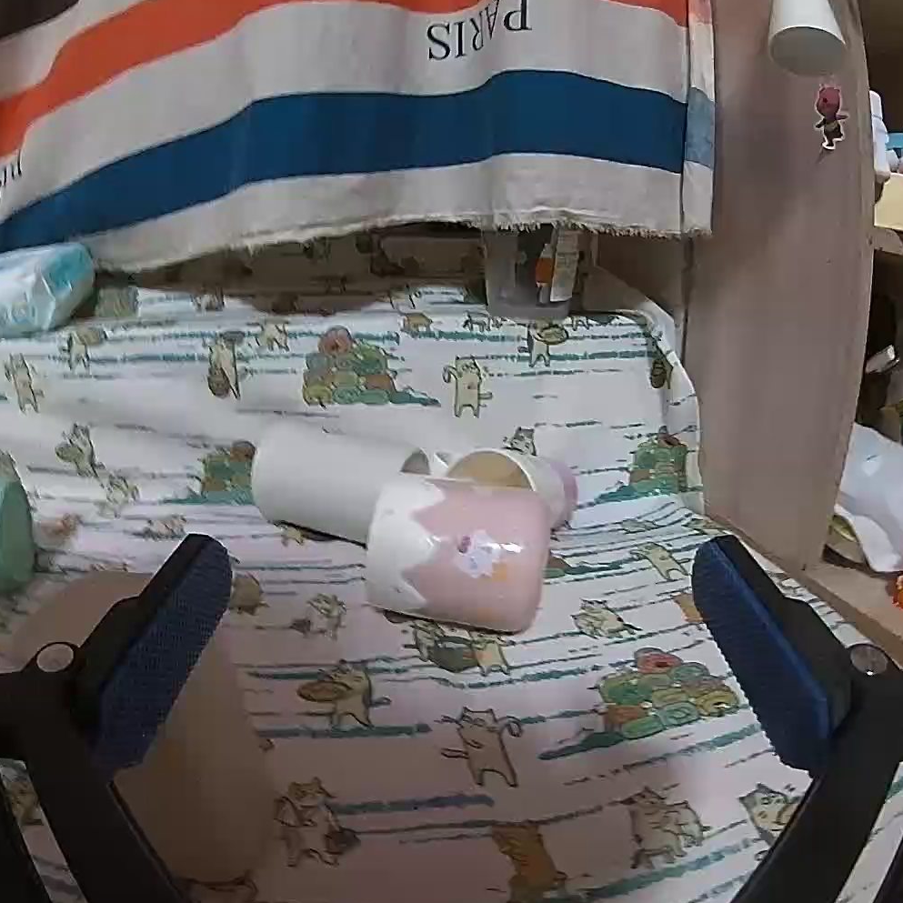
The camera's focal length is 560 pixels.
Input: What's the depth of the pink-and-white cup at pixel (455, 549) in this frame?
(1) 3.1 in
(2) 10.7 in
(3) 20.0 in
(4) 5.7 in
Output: 2
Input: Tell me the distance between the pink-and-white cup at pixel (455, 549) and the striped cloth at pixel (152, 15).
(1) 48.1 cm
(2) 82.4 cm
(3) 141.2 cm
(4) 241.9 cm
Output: 1
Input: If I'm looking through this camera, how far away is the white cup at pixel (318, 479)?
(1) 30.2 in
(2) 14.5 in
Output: 2
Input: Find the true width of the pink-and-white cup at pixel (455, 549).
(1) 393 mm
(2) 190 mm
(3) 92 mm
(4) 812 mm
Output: 3
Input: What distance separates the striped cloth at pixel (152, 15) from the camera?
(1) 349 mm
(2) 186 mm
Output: 1
